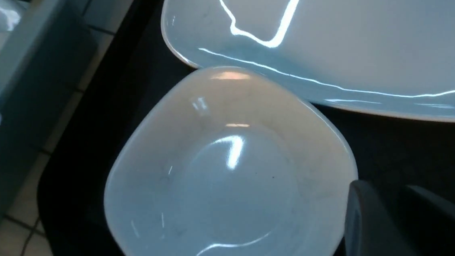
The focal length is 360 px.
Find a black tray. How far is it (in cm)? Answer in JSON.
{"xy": [447, 157], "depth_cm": 20.7}
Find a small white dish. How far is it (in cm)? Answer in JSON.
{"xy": [232, 174], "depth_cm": 22.0}
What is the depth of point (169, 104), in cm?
21.5
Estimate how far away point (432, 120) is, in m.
0.198
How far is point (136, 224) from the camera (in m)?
0.202
